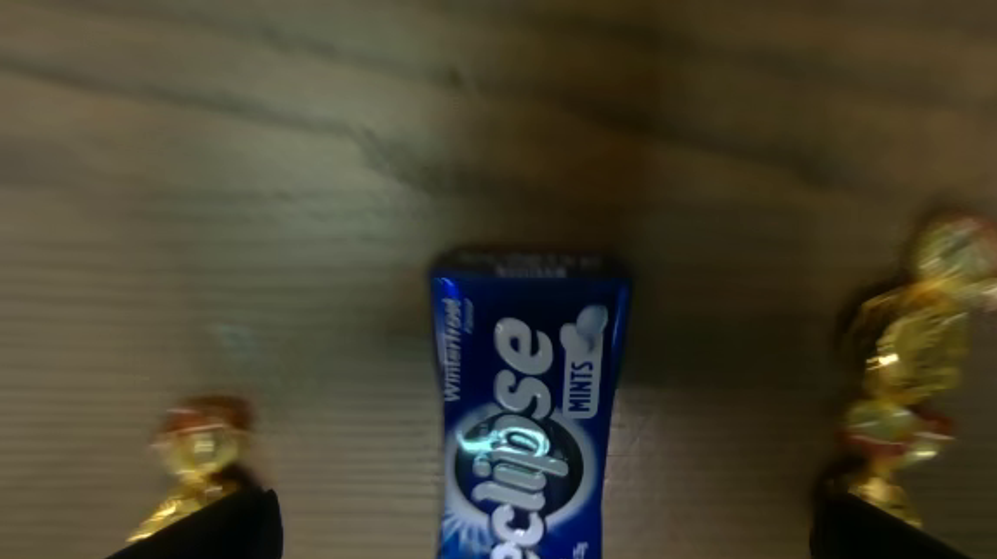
Question: If the blue mint pack located at (530, 426) is towed to the left on screen, is it being pulled toward the single gold-wrapped candy located at (197, 455)?
A) no
B) yes
Answer: B

Question: If x-coordinates increased from the right edge toward the left edge, would the blue mint pack located at (530, 426) have a lower x-coordinate than the single gold-wrapped candy located at (197, 455)?
A) no
B) yes
Answer: B

